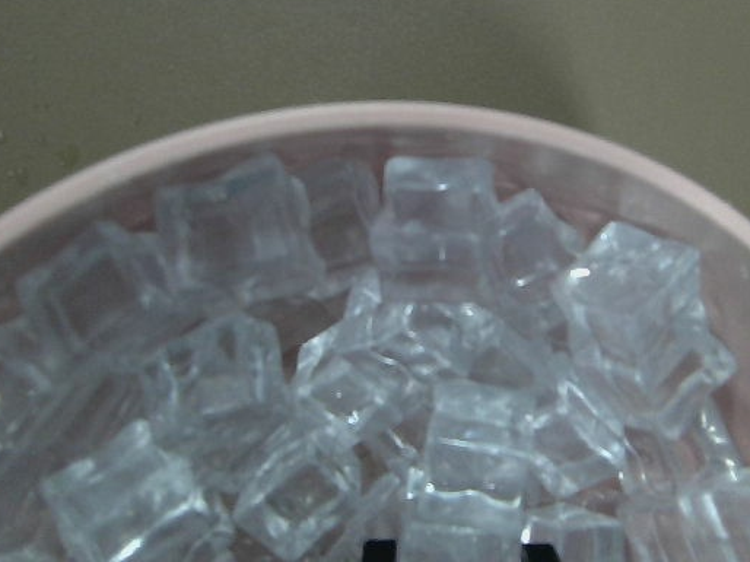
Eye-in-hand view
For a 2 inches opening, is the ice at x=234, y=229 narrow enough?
Yes
